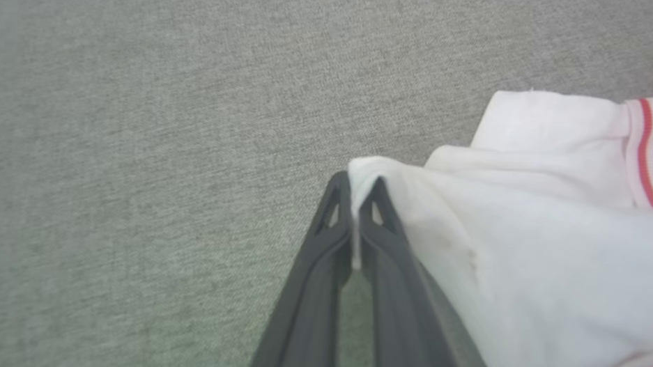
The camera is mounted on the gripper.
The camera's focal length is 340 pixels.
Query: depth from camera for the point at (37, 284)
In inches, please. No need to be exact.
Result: 5
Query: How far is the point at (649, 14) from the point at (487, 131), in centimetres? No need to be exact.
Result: 11
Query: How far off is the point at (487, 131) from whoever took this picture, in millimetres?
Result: 124
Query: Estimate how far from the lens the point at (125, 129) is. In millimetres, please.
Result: 149
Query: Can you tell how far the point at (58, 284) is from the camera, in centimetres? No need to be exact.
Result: 13
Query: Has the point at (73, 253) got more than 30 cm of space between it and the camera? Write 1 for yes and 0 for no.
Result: 0
